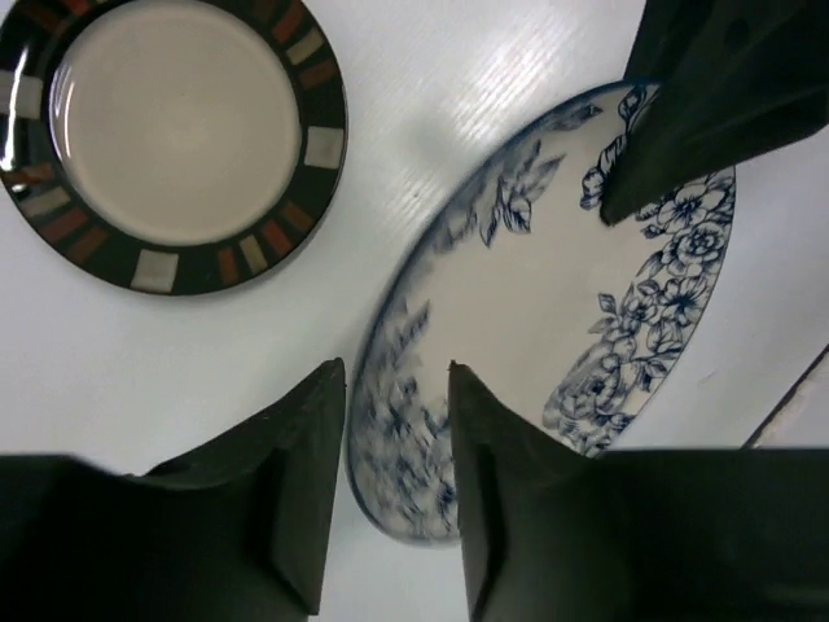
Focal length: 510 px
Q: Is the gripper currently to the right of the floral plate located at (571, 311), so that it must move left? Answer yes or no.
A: No
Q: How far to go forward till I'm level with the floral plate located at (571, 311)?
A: Close to 6.9 cm.
